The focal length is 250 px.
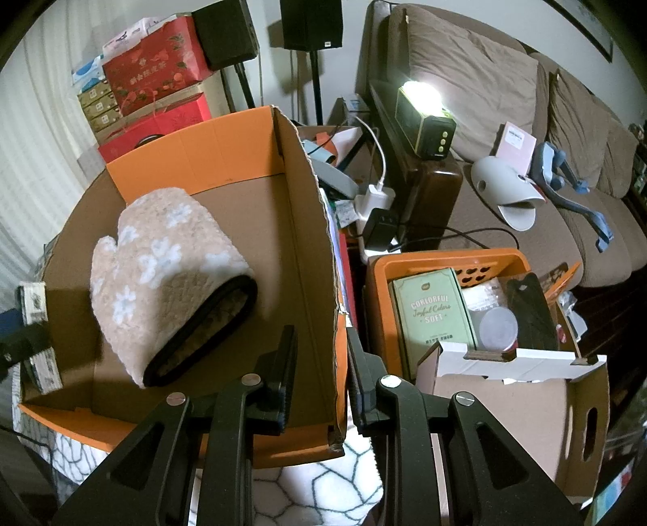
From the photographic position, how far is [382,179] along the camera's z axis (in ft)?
1.35

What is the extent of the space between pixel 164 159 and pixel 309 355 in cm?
27.0

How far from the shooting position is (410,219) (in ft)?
1.29

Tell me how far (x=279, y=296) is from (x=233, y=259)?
4.8cm

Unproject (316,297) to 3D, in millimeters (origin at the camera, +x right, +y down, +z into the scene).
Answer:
(-1, 18, 159)

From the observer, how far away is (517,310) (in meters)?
0.24

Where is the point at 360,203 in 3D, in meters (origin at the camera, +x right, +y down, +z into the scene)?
(0.084, -0.126, 0.467)

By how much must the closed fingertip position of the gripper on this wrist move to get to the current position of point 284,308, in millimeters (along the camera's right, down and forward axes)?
(-26, -6, 63)

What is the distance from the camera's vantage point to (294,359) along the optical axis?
0.10 metres

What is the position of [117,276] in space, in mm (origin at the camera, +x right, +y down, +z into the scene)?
(-182, 6, 173)

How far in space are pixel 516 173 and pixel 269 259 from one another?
24.03 inches

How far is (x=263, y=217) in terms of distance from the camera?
0.25m

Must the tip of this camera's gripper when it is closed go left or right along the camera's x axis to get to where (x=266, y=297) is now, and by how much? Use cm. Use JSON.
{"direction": "left", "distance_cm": 4.2}

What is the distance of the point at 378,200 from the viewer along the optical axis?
1.414 ft

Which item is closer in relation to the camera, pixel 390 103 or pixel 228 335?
pixel 228 335

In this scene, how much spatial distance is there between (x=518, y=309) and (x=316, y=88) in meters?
0.87

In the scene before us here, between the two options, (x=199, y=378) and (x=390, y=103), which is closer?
(x=199, y=378)

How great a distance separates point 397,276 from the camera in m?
0.30

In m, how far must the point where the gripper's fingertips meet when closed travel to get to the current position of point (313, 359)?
0.05

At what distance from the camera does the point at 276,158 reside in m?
0.27

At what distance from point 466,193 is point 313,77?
0.62m

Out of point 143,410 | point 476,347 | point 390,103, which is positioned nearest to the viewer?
point 143,410

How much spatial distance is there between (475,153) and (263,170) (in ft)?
2.13

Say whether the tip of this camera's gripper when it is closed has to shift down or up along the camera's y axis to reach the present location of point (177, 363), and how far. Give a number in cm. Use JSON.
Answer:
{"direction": "down", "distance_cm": 3.1}

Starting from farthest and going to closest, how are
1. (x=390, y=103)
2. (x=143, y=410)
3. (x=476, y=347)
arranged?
(x=390, y=103), (x=476, y=347), (x=143, y=410)

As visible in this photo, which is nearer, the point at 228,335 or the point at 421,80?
the point at 228,335

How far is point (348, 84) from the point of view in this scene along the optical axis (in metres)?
0.79
